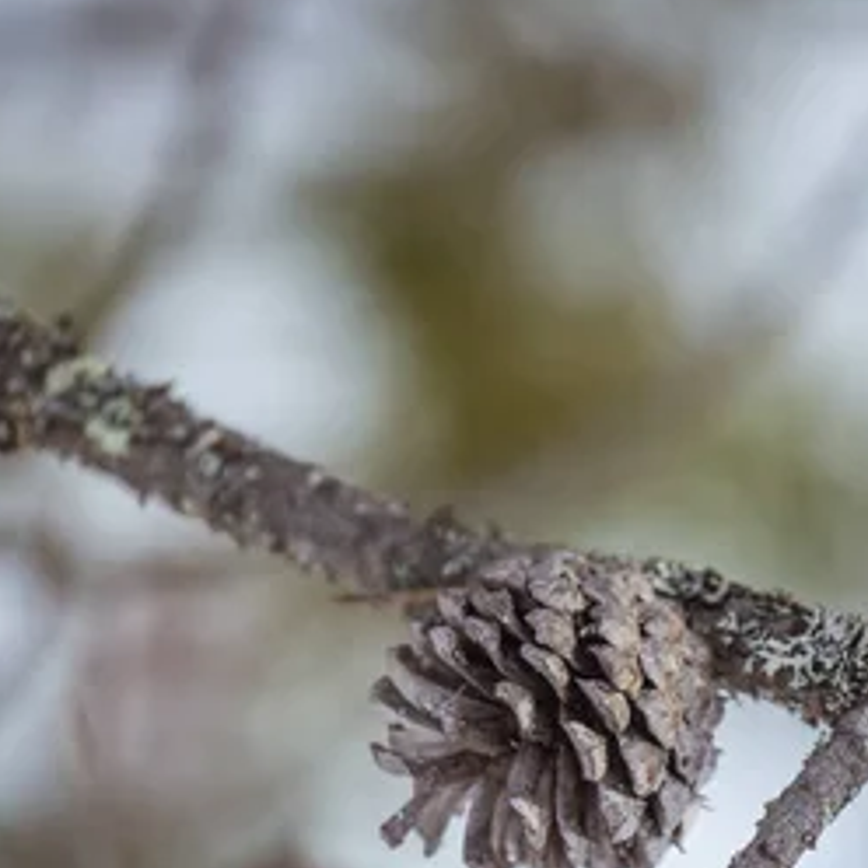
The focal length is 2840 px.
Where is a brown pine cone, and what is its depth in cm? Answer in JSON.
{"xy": [551, 722], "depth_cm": 38.2}
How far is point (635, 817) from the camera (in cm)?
37.9
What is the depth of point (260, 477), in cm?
41.3
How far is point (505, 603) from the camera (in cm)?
38.1
